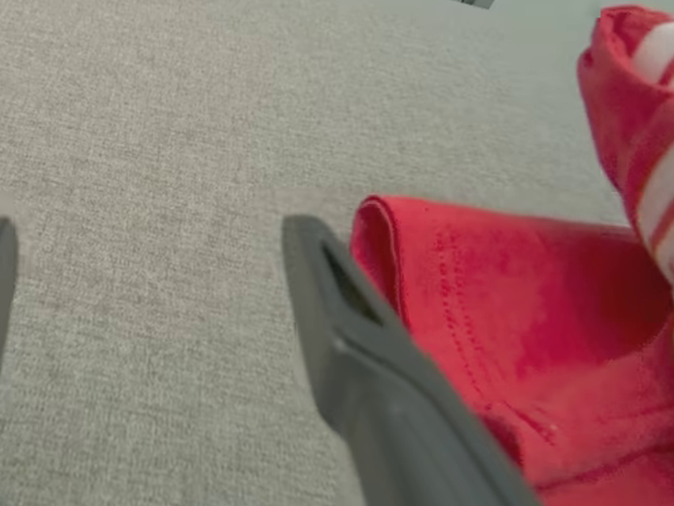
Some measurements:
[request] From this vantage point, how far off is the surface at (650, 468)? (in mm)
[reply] 203 millimeters
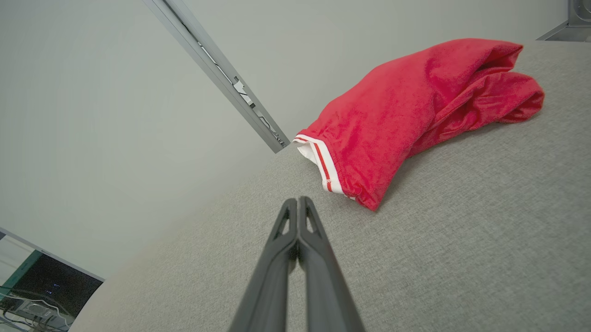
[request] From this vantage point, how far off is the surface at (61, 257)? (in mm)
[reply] 910 millimeters
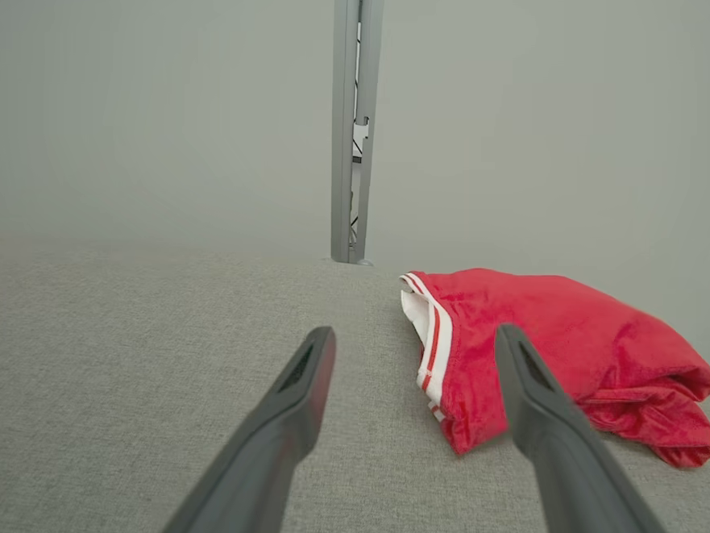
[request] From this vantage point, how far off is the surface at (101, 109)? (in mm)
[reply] 755 millimeters
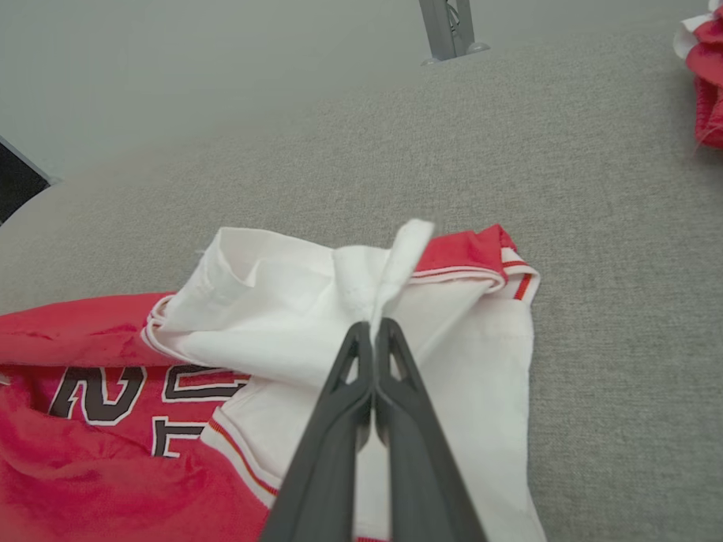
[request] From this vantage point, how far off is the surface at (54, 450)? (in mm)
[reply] 211 millimeters
